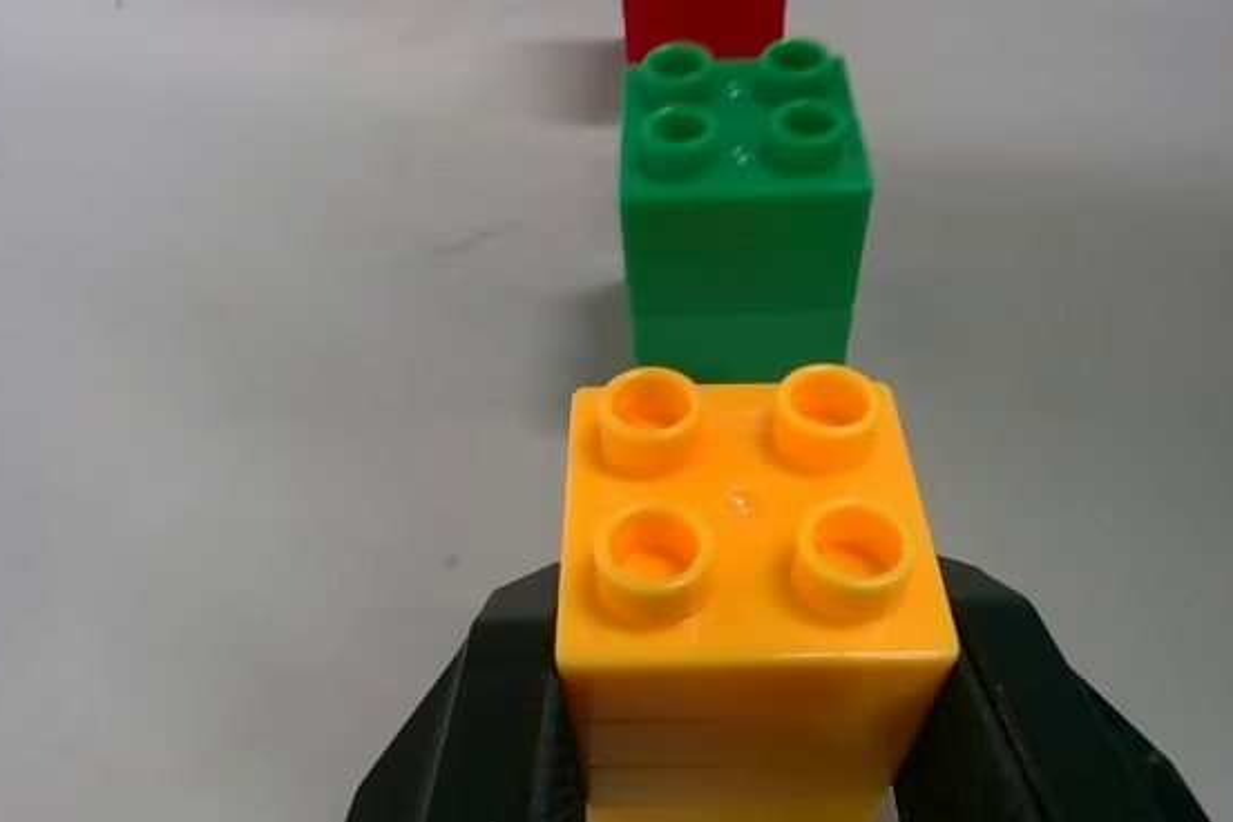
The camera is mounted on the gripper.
If an ultrasonic sensor beside the lens pinged both, which echo would return last: the green cube at (742, 211) or the orange-yellow cube at (747, 595)?
A. the green cube
B. the orange-yellow cube
Answer: A. the green cube
If pixels are streamed from the bottom row upward, does the orange-yellow cube at (747, 595) arrive before the green cube at (742, 211)?
A. no
B. yes
Answer: B. yes
